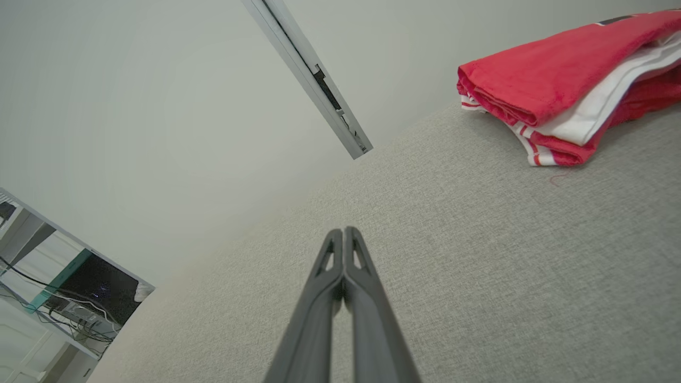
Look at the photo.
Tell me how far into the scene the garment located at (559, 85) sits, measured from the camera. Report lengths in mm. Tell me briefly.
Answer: Measured from the camera, the garment located at (559, 85) is 187 mm away.
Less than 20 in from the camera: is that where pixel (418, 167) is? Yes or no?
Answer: yes
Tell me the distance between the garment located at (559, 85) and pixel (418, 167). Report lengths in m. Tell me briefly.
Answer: The vector from the garment located at (559, 85) to pixel (418, 167) has a length of 0.142 m.
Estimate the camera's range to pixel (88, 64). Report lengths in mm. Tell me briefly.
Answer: The camera is separated from pixel (88, 64) by 592 mm.
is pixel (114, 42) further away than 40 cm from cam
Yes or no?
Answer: yes
